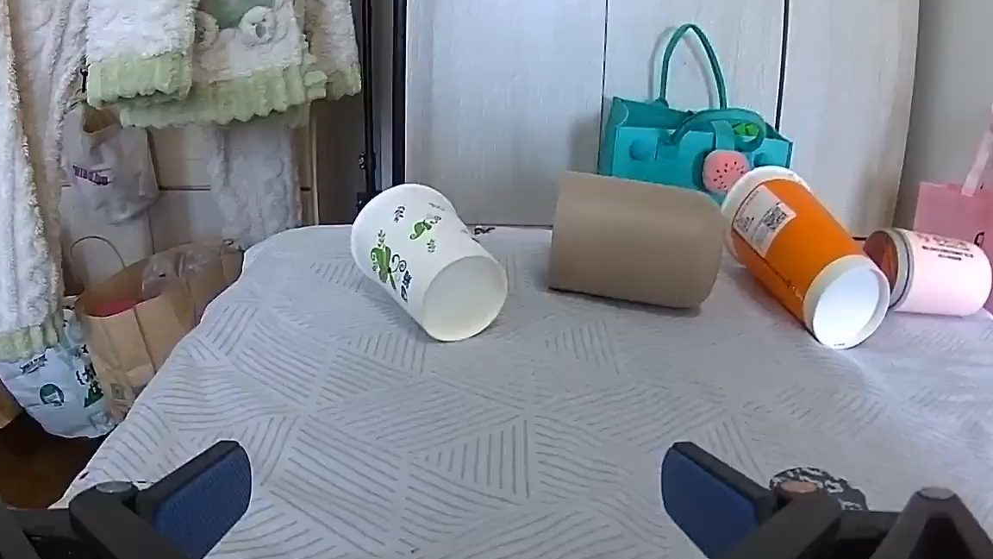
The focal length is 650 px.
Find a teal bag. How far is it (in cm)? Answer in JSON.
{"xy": [658, 144], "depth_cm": 86.8}
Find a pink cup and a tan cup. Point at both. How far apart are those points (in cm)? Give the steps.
Pink cup: at (932, 273), depth: about 36.7 cm
Tan cup: at (635, 241), depth: about 36.4 cm
Gap in the image plane: about 24.0 cm
Depth gap = 36.7 - 36.4 = 0.3 cm
Total distance = sqrt(gap in the image plane^2 + depth gap^2) = sqrt(24.0^2 + 0.3^2) = 24.0 cm
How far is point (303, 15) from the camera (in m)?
0.922
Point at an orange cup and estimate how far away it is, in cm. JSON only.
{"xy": [793, 245], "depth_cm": 36.5}
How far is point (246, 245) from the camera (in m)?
1.085
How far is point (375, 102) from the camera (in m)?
1.316
